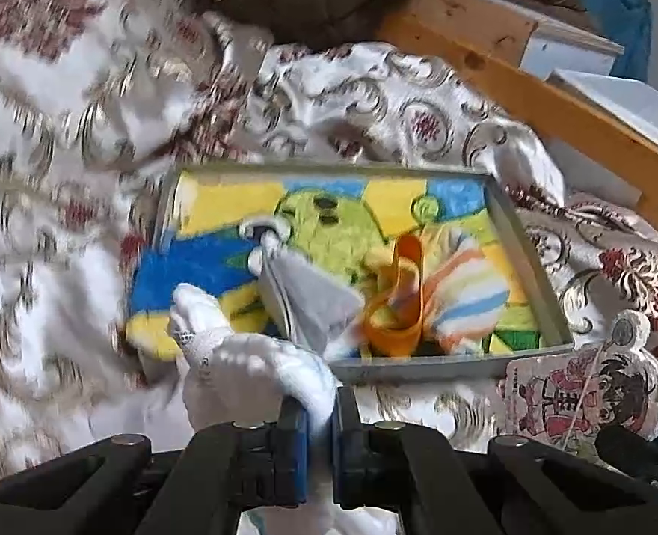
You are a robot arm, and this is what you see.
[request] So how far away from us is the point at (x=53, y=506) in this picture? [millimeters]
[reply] 68 mm
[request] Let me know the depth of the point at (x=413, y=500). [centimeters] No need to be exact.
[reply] 7 cm
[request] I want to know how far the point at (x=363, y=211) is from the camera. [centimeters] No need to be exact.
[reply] 54 cm
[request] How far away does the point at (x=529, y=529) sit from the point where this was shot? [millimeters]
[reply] 65 mm
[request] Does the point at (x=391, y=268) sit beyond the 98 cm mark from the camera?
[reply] no
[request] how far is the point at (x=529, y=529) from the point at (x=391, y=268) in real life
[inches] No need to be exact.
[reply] 16 in
